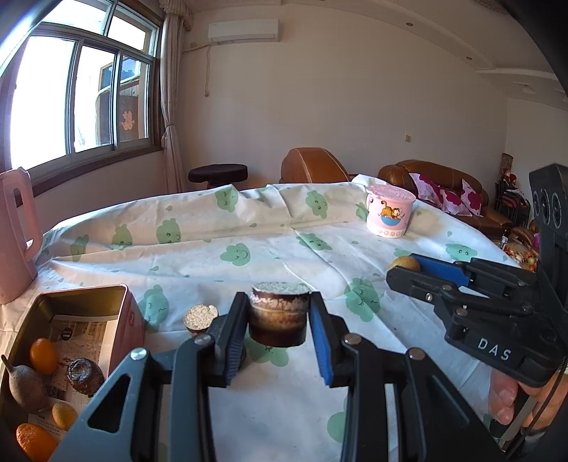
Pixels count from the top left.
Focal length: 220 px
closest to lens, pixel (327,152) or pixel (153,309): pixel (153,309)
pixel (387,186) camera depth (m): 0.41
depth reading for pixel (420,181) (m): 1.87
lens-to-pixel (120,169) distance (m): 1.30
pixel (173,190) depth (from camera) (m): 2.07
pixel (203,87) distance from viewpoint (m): 1.88
